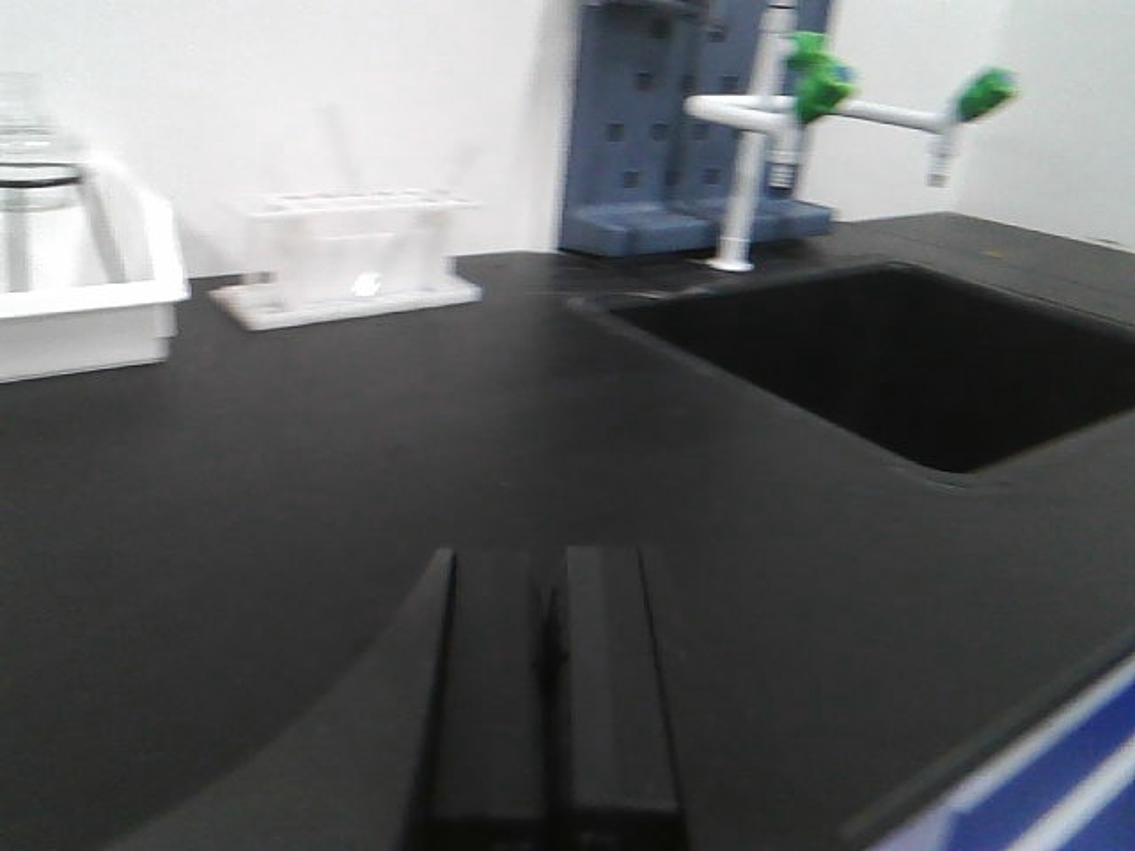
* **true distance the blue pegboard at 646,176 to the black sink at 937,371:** 43.8 centimetres
